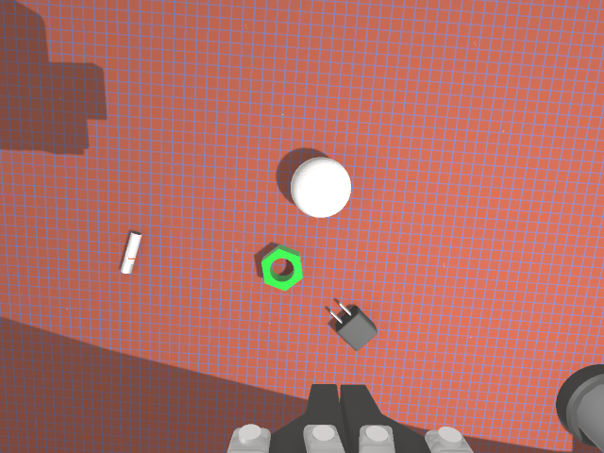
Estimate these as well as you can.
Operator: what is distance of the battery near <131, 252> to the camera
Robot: 15.7 in
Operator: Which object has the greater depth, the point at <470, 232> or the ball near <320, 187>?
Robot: The point at <470, 232>
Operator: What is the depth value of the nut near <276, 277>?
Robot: 15.7 in
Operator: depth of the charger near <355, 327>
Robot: 15.6 in
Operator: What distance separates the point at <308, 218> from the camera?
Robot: 15.8 in
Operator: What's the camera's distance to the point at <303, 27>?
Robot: 14.6 in
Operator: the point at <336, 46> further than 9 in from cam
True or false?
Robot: True
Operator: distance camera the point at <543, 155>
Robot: 15.3 in
